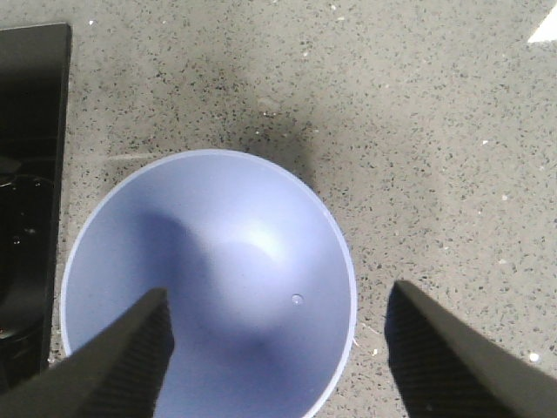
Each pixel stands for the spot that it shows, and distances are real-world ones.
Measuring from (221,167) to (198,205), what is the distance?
4.1 centimetres

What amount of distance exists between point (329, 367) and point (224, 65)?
22.0cm

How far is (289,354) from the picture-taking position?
23.8 centimetres

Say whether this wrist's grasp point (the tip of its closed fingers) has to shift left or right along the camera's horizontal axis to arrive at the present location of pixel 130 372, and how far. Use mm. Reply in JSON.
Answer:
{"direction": "left", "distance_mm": 30}

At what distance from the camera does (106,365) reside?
0.077 metres

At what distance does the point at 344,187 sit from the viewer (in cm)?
28.3

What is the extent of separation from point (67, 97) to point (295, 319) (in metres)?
0.237

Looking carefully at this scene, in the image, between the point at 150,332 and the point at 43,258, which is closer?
the point at 150,332

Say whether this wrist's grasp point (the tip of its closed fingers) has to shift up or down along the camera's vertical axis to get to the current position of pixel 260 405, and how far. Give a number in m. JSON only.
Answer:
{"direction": "down", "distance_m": 0.073}

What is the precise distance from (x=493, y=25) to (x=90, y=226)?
11.43 inches

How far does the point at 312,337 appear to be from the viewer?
231mm

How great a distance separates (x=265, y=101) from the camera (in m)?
0.304

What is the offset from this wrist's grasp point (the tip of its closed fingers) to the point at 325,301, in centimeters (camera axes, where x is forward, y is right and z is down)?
(11.4, 2.3, 2.3)

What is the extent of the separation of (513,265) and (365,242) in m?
0.090

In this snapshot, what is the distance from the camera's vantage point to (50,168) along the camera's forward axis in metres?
0.310

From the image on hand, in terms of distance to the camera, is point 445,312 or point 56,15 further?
point 56,15

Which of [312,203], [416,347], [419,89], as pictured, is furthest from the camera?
[419,89]

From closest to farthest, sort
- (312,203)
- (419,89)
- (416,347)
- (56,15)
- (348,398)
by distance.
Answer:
(416,347)
(312,203)
(348,398)
(419,89)
(56,15)

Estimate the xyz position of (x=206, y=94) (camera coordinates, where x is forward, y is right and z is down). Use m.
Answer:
(0.311, -0.055, -0.077)

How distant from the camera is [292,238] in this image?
10.29 inches

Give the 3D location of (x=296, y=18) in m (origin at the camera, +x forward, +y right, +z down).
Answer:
(0.316, 0.011, -0.134)

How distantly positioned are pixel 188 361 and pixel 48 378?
18.7 cm

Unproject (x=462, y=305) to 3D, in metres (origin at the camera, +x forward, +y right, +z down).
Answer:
(0.261, 0.110, 0.064)

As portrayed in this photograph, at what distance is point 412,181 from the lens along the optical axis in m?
0.279

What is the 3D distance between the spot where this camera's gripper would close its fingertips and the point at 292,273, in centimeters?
14.7

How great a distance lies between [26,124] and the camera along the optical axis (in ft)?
1.046

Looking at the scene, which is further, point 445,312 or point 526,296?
point 526,296
